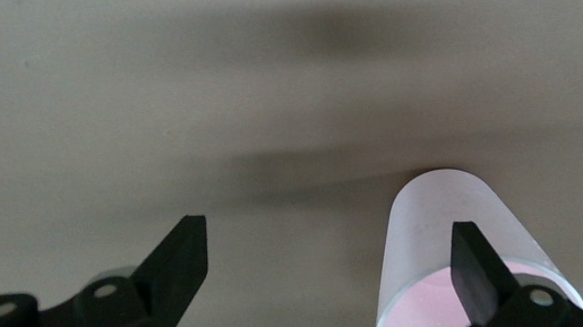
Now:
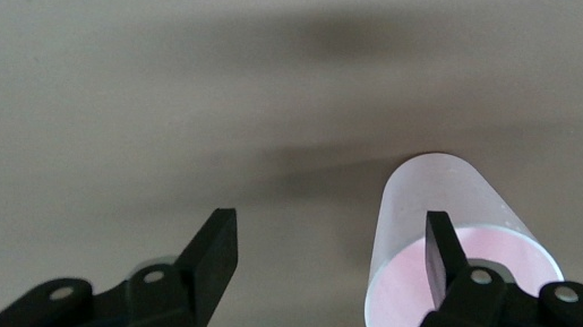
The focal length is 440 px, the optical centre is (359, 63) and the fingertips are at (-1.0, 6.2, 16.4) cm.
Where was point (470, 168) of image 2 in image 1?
[485, 186]
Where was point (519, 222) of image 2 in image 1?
[536, 248]
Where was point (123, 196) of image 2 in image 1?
[114, 202]
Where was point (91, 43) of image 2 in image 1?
[84, 47]
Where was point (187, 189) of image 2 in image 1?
[180, 196]
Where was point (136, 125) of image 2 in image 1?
[130, 128]
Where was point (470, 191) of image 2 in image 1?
[489, 215]
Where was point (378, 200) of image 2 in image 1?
[385, 220]
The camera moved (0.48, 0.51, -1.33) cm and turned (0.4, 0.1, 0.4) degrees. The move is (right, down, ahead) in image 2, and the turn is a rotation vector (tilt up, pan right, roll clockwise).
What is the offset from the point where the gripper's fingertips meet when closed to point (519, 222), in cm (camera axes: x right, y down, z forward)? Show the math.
Same point in image 1: (536, 248)
Lens distortion: small
Corrected for the turn = (536, 248) rotated by (-0.4, -0.1, -0.4) degrees = (537, 250)
Shift in y = 250 - 222 = 28 px
Pixels from centre = 250 - 63 = 187 px
Depth = (focal length * move down - pixels from centre * move ahead) / shift = (440 * 0.51 - 187 * (-1.33)) / 28 = (224.4 - (-248.71)) / 28 = 473.11 / 28 = 16.9 cm
Right of the camera = (x - centre x) * depth / focal length = (519 - 359) * 16.9 / 440 = 6.1 cm
Down from the camera = (y - centre y) * depth / focal length = (222 - 63) * 16.9 / 440 = 6.1 cm
Offset = (right, down, depth) - fingertips = (6.1, 6.1, 16.9) - (-1.0, 6.2, 16.4) = (7.1, -0.1, 0.5) cm
Between the fingers? no
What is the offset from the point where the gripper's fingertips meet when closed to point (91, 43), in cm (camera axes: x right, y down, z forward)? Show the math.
Same point in image 1: (84, 47)
Lens distortion: small
Corrected for the turn = (84, 47) rotated by (-0.4, -0.1, -0.4) degrees = (83, 52)
Shift in y = 52 - 43 = 9 px, too small to triangulate
Estimated depth ~ 22.1 cm
Right of the camera = (x - centre x) * depth / focal length = (91 - 359) * 22.1 / 440 = -13.5 cm
Down from the camera = (y - centre y) * depth / focal length = (43 - 63) * 22.1 / 440 = -1.0 cm
Offset = (right, down, depth) - fingertips = (-13.5, -1.0, 22.1) - (-1.0, 6.2, 16.4) = (-12.5, -7.2, 5.7) cm
Between the fingers? no
